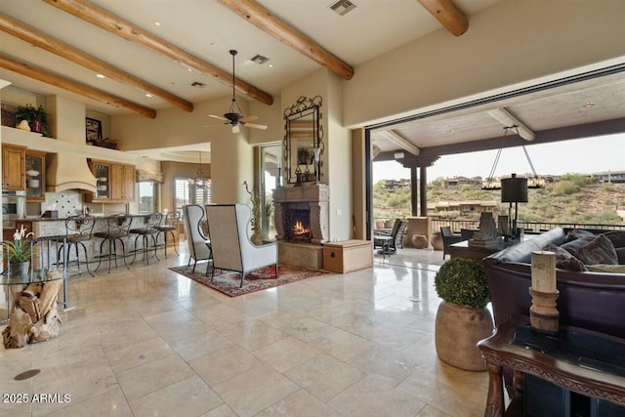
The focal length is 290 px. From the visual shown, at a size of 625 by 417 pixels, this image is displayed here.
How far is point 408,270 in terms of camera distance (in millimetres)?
5711

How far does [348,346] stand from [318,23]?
459 cm

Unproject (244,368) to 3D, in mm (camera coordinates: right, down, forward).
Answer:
(-528, 1246, 2281)

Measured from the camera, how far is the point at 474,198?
9.74 m

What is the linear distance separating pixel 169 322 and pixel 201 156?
8985 millimetres

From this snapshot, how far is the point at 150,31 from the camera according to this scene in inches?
200

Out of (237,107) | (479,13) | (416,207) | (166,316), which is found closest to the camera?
(166,316)

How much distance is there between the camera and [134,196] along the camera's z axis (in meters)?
9.49

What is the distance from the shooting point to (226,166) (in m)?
7.79

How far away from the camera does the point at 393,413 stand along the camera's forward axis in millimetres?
1770

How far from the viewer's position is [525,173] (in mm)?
8211

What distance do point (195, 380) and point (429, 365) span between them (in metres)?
1.76

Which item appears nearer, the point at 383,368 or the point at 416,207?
the point at 383,368

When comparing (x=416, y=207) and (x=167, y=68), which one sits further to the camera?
(x=416, y=207)

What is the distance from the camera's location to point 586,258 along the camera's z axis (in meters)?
2.46

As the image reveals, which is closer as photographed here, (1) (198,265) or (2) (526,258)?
(2) (526,258)

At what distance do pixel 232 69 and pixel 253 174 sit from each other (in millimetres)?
2698

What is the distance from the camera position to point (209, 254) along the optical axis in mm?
5629

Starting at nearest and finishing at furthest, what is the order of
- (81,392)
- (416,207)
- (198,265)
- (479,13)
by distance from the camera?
(81,392) → (479,13) → (198,265) → (416,207)

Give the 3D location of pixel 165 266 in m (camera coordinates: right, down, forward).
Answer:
(-3.06, 1.20, 6.11)

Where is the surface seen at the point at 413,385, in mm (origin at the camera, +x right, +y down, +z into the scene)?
(703, 1229, 2039)

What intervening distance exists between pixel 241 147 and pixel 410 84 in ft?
14.9

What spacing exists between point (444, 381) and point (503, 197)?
3525 millimetres
